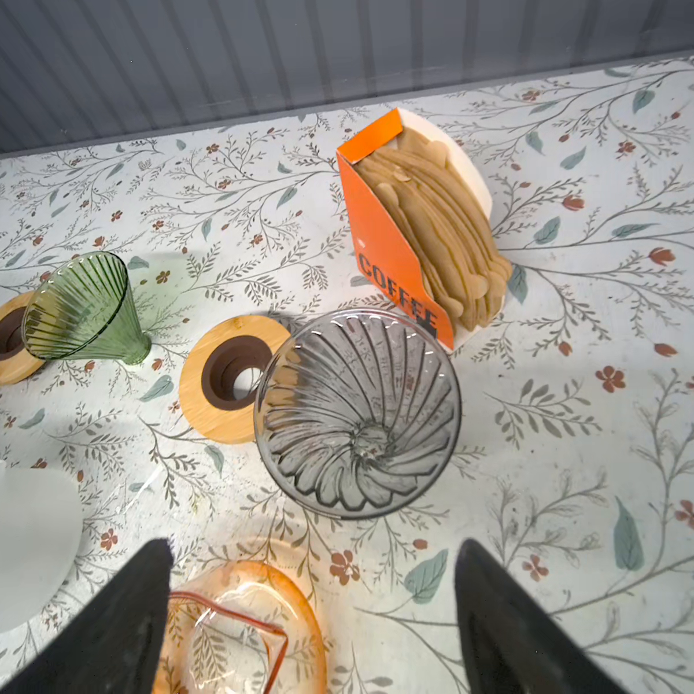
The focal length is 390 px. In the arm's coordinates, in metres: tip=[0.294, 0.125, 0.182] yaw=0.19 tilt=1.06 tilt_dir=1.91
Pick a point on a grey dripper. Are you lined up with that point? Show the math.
Grey dripper: at (357, 414)
Going straight down, the gripper lands at: (381, 588)
Offset right in the image ≈ -0.004 m
Offset up in the image ≈ 0.094 m
Image right, in the arm's axes = (cos(yaw), sin(yaw)) = (cos(0.19), sin(0.19)) = (0.982, 0.189)
Image up, in the arm's axes = (-sin(yaw), cos(yaw)) = (-0.189, 0.982)
Move = offset right · image right + offset up · image up = -0.004 · (0.982, 0.189) + 0.094 · (-0.189, 0.982) = (-0.022, 0.092) m
Target = tip + move = (0.294, 0.125) + (-0.022, 0.092) = (0.272, 0.217) m
Length of the move = √((-0.022)² + 0.092²) = 0.095 m
Lined up (within 0.02 m)? 0.095 ≥ 0.02, so no
